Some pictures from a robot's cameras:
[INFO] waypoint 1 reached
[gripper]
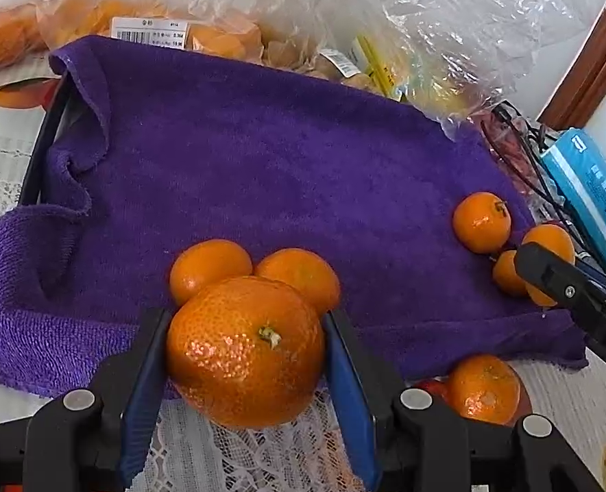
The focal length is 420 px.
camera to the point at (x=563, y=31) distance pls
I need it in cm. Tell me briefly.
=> Roughly 23.4 cm.
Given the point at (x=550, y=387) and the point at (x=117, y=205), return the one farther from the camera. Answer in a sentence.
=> It would be the point at (x=550, y=387).
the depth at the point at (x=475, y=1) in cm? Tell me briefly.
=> 20.5 cm or so.
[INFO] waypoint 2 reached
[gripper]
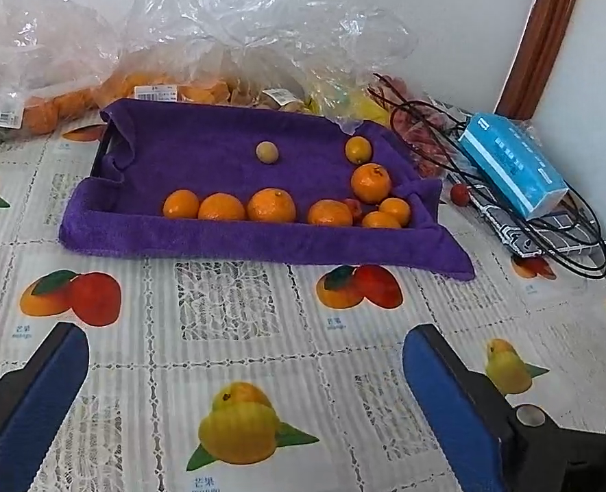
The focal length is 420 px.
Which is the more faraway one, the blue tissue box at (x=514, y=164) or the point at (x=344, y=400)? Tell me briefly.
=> Probably the blue tissue box at (x=514, y=164).
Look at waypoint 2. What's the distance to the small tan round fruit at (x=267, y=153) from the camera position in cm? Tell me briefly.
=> 46.2 cm from the camera.
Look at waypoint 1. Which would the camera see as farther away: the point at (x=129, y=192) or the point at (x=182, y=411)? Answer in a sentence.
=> That would be the point at (x=129, y=192).
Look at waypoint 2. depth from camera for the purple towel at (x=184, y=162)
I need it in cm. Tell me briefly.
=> About 43.7 cm.
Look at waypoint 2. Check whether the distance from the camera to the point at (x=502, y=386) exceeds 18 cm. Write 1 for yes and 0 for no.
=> 1
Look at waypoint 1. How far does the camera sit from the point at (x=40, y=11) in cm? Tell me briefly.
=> Maybe 21.6 cm.
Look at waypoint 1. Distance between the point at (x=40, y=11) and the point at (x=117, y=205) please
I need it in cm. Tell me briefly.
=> About 16.6 cm.
